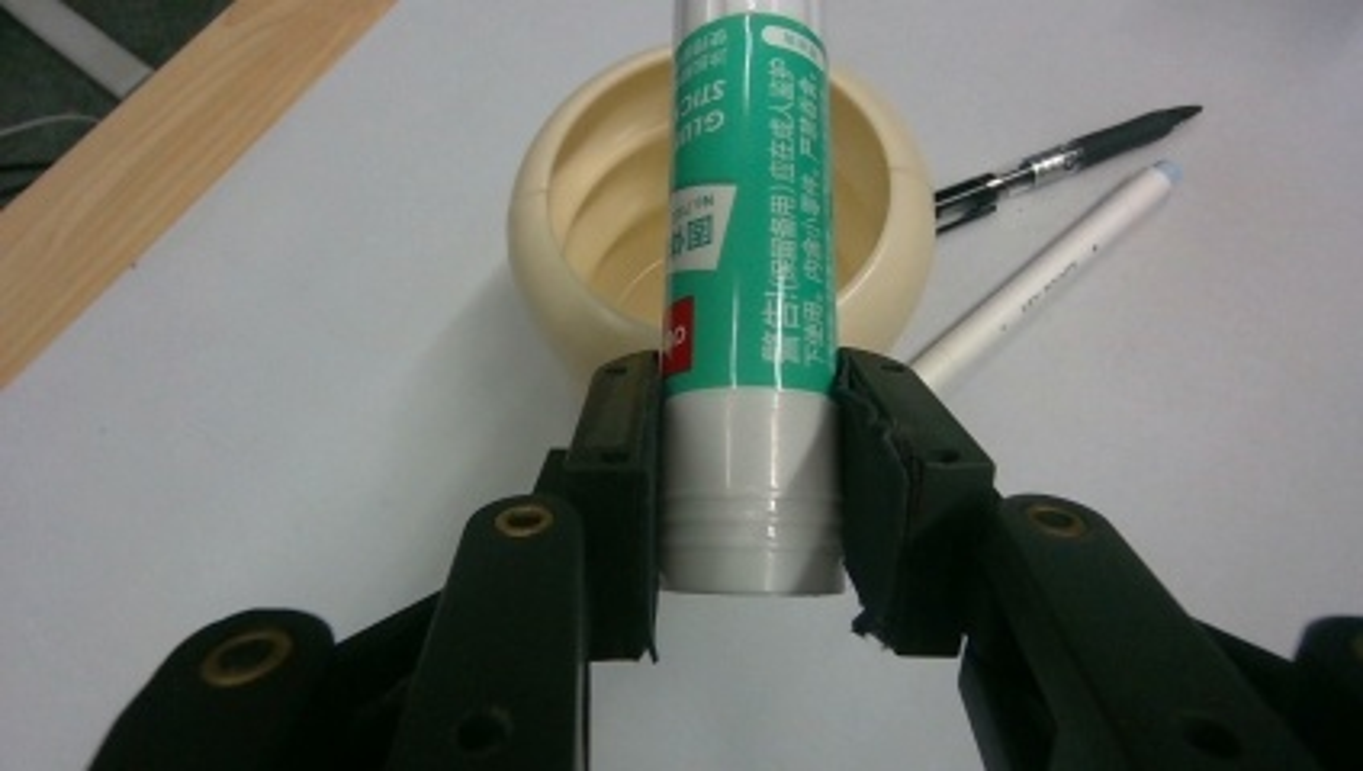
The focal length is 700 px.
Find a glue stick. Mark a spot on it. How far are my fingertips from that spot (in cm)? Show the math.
Where the fingertips would meet: pixel (740, 432), depth ≈ 11.4 cm
Glue stick: pixel (750, 326), depth ≈ 9.5 cm
Ahead = object depth - fingertip depth = 9.5 - 11.4 = -1.9 cm
Right of the fingertips ≈ 0.0 cm
Down from the fingertips ≈ -1.6 cm
Straight-line distance = sqrt(ahead^2 + right^2 + down^2) = sqrt((-1.9)^2 + 0.0^2 + (-1.6)^2) = 2.5 cm
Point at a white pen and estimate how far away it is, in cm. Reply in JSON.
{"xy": [1123, 207], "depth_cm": 24.8}
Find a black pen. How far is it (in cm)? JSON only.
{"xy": [969, 200], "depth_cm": 25.5}
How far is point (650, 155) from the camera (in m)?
0.201
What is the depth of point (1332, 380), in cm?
23.3
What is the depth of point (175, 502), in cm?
24.4
